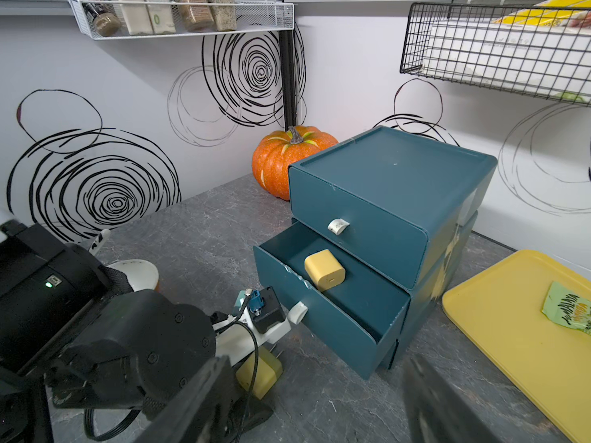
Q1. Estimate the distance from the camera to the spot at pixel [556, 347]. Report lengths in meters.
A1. 0.357

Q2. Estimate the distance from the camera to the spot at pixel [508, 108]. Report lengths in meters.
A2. 0.474

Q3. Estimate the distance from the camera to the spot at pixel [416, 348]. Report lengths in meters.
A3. 0.377

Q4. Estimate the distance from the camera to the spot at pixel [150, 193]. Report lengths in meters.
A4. 0.728

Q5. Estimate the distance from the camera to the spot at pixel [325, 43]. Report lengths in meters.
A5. 0.732

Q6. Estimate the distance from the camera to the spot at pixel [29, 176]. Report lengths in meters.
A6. 0.570

